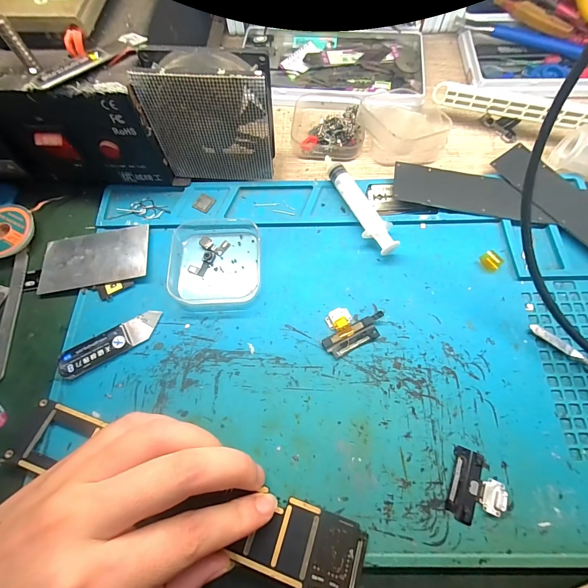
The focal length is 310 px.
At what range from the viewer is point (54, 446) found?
18.7cm

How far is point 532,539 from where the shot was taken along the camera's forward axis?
6.44 inches

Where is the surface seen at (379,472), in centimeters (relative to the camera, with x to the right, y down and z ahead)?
(4.8, 10.1, 17.8)

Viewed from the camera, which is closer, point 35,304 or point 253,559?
point 253,559

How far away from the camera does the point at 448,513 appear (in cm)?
16.9

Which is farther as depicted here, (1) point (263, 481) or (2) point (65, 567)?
(1) point (263, 481)

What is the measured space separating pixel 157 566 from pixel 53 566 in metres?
0.036

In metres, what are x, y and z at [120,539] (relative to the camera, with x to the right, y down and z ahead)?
(-0.070, 0.099, 0.127)

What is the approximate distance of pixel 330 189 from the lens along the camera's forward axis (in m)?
0.249

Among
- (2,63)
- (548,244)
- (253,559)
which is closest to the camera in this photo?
(253,559)

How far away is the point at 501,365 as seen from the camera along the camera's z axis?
198 mm

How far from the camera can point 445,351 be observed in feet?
0.666

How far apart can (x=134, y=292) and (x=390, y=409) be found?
0.188m

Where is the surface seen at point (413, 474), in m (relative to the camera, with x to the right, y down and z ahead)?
(0.067, 0.102, 0.177)

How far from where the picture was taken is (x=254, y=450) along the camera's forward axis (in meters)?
0.183

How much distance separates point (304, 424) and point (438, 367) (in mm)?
92

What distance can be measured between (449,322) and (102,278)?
242 mm

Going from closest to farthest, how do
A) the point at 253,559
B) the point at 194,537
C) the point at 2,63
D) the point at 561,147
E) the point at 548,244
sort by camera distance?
the point at 194,537, the point at 253,559, the point at 2,63, the point at 548,244, the point at 561,147

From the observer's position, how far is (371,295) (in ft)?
0.718

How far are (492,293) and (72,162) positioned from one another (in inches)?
12.27

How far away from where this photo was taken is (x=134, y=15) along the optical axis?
0.673 feet

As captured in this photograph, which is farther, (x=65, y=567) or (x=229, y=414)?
(x=229, y=414)

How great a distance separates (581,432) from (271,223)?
23.5 cm
